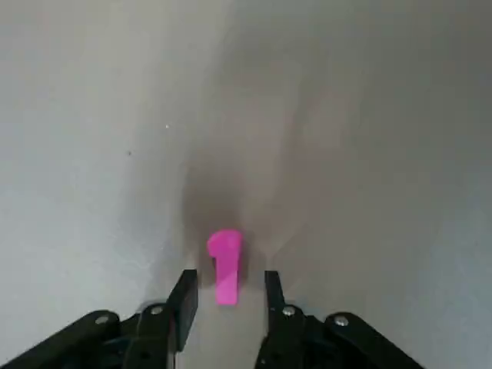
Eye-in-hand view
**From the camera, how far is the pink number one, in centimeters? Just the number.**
14.9

